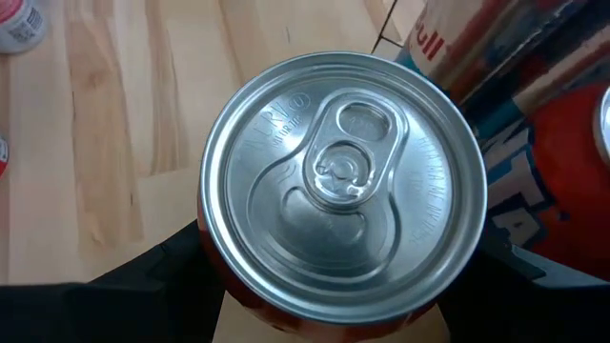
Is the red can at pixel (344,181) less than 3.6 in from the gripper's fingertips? yes
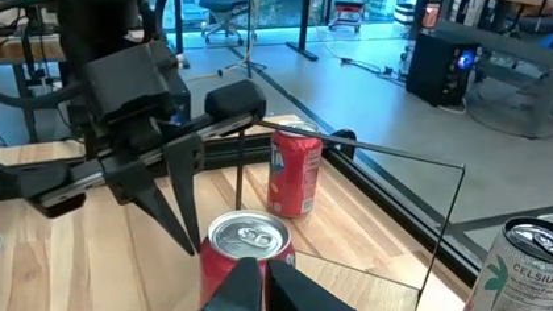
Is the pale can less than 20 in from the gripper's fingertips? yes
